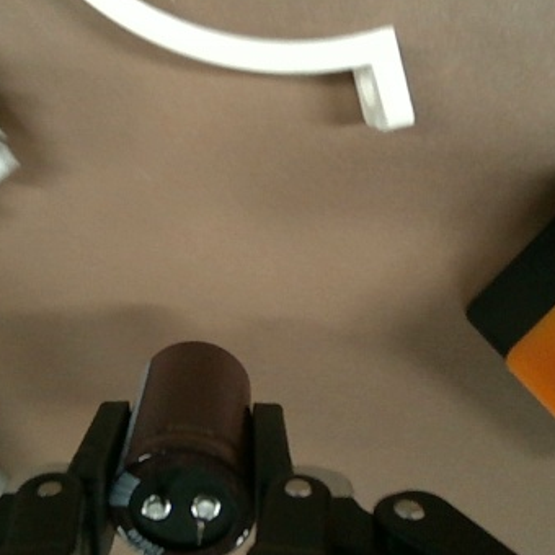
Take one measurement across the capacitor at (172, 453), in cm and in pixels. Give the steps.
Actual size ≈ 2.7 cm
Edge pixels: (123, 453), (252, 453)
Size in pixels = 252 - 123 = 129 px
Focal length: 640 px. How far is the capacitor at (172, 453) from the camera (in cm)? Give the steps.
Distance from the camera = focal length · actual size / size in pixels = 640 · 2.7 / 129 = 13.4 cm
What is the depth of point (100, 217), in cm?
18.9
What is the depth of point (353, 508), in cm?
12.0
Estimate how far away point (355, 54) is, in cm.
15.3
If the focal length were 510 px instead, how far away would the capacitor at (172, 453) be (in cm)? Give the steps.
Distance from the camera = focal length · actual size / size in pixels = 510 · 2.7 / 129 = 10.7 cm
